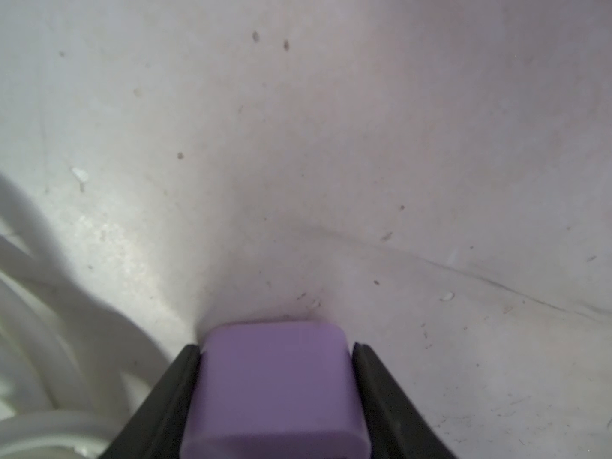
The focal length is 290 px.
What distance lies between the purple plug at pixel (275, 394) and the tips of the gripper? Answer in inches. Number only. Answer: 0.8
